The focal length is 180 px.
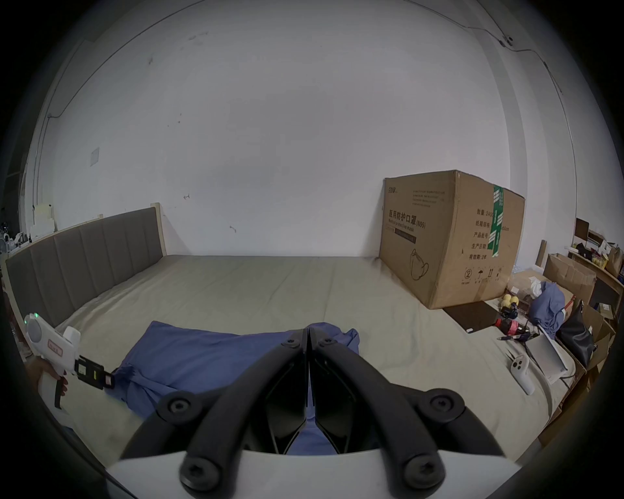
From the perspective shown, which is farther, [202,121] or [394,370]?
[202,121]

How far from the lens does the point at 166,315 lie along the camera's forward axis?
0.48 meters

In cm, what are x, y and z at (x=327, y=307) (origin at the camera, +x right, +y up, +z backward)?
(5.3, -19.6, -61.1)

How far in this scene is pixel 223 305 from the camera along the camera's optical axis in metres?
0.59

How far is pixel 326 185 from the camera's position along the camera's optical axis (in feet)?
3.37

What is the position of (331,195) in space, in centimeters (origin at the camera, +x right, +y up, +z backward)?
(11.5, 31.9, -104.4)

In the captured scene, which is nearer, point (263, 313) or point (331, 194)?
point (263, 313)

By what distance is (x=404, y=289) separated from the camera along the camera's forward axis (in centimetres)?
72.4

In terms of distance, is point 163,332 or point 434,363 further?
point 163,332

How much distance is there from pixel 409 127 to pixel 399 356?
4.062ft

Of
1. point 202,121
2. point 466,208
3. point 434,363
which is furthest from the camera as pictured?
point 202,121

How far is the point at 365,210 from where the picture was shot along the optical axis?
3.529ft

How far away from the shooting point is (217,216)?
105.3 cm

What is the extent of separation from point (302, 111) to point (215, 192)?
712 mm

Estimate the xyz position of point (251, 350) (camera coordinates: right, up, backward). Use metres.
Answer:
(-0.149, -0.249, -0.398)

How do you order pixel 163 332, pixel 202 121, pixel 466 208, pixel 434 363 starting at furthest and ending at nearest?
1. pixel 202 121
2. pixel 466 208
3. pixel 163 332
4. pixel 434 363

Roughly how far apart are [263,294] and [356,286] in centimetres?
38.3

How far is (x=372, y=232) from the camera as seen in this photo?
3.669 ft

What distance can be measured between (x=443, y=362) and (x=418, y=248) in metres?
0.47

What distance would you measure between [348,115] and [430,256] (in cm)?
89.9

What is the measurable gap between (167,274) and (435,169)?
1749mm

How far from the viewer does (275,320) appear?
0.54 m

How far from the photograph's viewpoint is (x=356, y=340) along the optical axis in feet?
1.34
